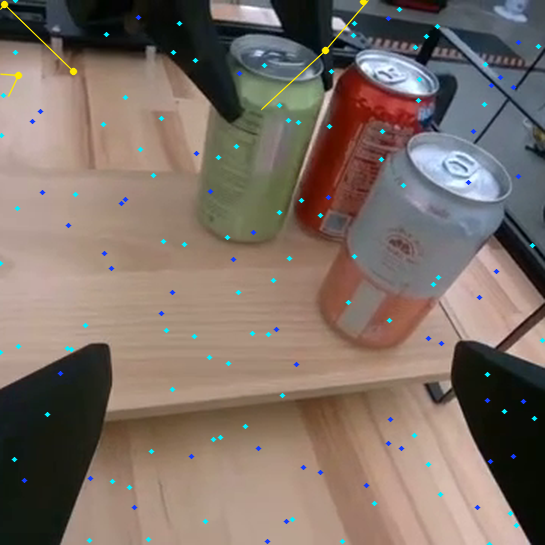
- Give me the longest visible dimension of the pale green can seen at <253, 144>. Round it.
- 14 cm
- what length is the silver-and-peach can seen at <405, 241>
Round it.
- 13 cm
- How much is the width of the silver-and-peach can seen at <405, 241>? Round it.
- 6 cm
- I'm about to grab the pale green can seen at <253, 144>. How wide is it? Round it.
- 6 cm
